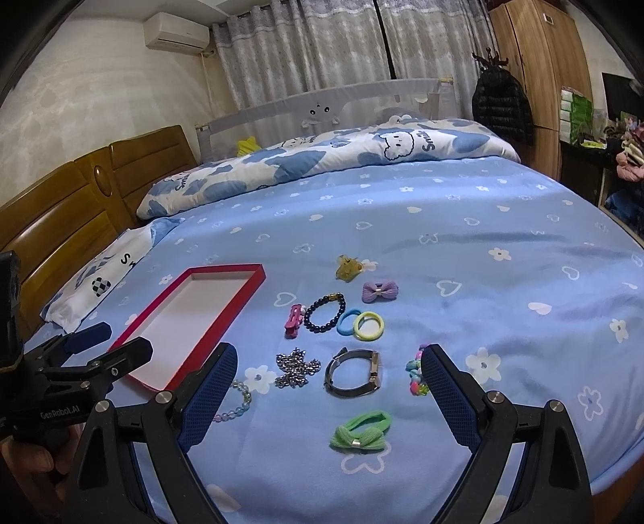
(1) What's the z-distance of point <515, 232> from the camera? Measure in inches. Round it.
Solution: I'd say 15 inches.
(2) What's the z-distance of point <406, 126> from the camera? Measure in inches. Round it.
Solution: I'd say 42 inches.
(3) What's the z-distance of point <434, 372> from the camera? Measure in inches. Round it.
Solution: I'd say 4 inches.
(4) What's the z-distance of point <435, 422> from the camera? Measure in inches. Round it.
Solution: I'd say 7 inches.
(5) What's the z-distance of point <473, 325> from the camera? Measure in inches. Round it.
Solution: I'd say 10 inches.
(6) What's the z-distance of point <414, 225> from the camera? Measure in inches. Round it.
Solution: I'd say 19 inches.
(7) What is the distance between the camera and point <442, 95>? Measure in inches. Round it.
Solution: It's about 47 inches away.
